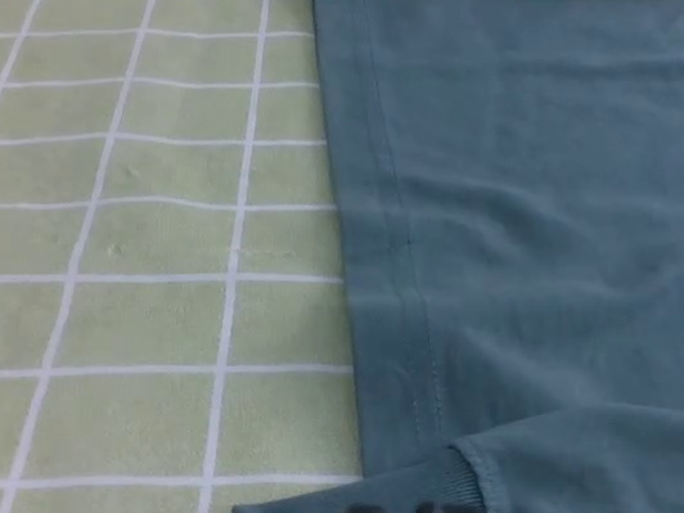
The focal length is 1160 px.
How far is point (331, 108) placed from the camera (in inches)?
17.18

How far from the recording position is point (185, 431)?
30.5 cm

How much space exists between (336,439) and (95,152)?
0.529ft

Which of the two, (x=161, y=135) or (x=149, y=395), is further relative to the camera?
(x=161, y=135)

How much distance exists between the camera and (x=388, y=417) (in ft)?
1.008

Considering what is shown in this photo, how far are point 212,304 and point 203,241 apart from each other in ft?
0.103

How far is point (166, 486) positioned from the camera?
291 mm

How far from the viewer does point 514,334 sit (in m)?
0.336

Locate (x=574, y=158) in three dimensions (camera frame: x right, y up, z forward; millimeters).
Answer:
(82, 35, 410)

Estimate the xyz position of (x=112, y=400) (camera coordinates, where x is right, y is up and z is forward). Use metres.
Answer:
(-0.062, -0.039, 0.315)

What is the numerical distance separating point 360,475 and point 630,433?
7.3 centimetres

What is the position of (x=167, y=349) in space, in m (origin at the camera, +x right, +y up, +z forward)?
(-0.049, -0.026, 0.331)

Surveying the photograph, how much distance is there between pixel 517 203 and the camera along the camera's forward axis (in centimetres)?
38.7

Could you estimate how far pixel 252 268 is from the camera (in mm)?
360

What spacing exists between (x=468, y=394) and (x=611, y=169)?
0.130 metres

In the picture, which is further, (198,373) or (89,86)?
(89,86)

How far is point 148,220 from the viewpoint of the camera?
38.0 centimetres

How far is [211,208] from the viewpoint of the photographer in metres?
0.385

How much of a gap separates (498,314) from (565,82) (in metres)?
0.146

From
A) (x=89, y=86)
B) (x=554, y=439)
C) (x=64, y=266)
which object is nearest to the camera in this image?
(x=554, y=439)

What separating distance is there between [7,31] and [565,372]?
0.284m

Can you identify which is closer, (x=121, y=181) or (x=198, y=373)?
(x=198, y=373)

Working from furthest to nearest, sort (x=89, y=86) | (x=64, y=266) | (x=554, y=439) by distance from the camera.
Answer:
(x=89, y=86) > (x=64, y=266) > (x=554, y=439)
